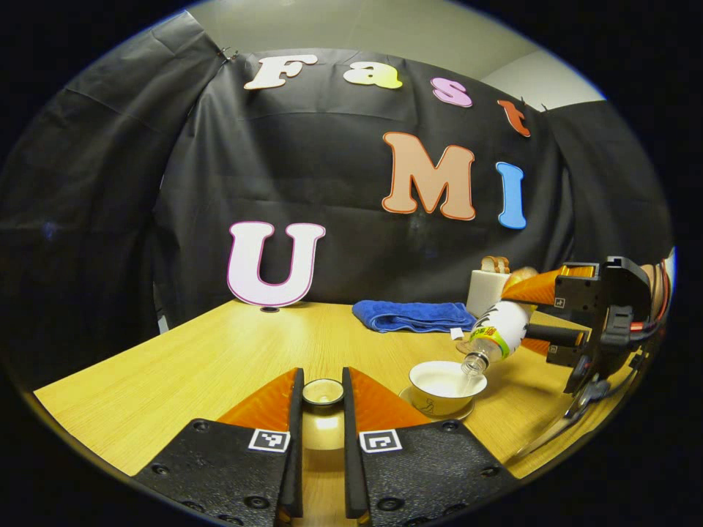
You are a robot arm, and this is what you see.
Operator: Calculate the distance from point <266, 226> to point <147, 210>. Answer in mm. Just the number.
Robot: 386
Operator: How far from point <394, 203> is point <262, 263>? Answer in mm. Just the number.
Robot: 459
Operator: Estimate how far from the lens point <147, 210> is. Answer in mm. Just the number.
Robot: 469
Operator: Checking: how far is point <266, 226> from my camera right now? Answer in mm. Just the number.
Robot: 674
Operator: What's the distance from my viewpoint to point <437, 288>? Answer in mm. Just the number.
Robot: 741
Operator: Compute the depth of point <376, 253> in camera coordinates. Answer in mm. Just the number.
Robot: 715
Operator: Estimate the distance between the camera and point <262, 263>. Answer in mm. Just the number.
Robot: 682
Operator: Has point <394, 203> got more than 500 millimetres of space between it and the camera? Answer yes or no.
Robot: yes
